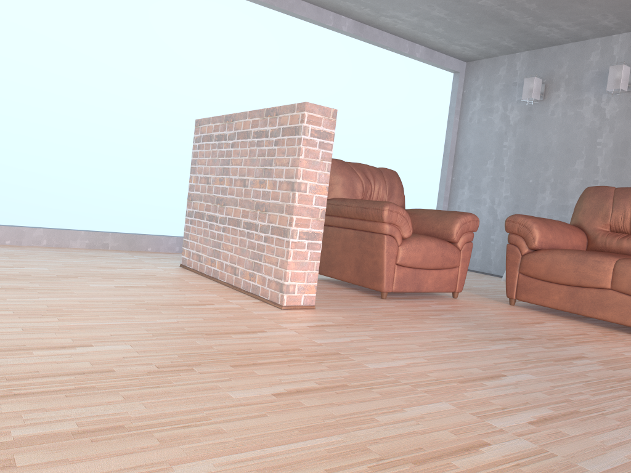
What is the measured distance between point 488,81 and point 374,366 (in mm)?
5202

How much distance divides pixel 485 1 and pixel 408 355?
3754 millimetres

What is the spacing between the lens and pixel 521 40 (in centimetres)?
561

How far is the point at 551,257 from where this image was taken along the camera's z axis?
12.0ft

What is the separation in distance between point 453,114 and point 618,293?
3750 millimetres

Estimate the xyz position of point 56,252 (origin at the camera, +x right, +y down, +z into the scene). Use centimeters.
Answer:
(-185, 12, 390)

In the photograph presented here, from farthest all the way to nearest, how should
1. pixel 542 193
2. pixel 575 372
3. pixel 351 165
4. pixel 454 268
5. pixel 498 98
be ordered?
pixel 498 98
pixel 542 193
pixel 351 165
pixel 454 268
pixel 575 372

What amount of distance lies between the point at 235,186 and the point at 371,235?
92 centimetres

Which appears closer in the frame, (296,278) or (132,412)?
(132,412)

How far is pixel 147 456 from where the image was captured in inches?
43.6

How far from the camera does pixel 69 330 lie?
1960 mm

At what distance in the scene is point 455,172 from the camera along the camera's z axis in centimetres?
661

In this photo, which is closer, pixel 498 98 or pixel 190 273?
pixel 190 273

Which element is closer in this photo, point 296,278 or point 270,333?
point 270,333

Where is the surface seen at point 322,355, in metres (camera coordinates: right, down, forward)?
(0.03, 0.44, 2.02)

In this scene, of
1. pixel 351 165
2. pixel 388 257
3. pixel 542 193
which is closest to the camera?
pixel 388 257

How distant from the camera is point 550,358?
7.88 feet

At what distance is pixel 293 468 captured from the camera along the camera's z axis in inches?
44.4

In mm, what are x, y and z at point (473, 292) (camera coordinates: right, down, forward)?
(1278, 451, 4418)

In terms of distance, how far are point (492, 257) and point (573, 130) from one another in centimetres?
157

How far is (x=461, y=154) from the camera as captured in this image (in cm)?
655

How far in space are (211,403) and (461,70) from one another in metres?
6.02

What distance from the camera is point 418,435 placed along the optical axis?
1380mm
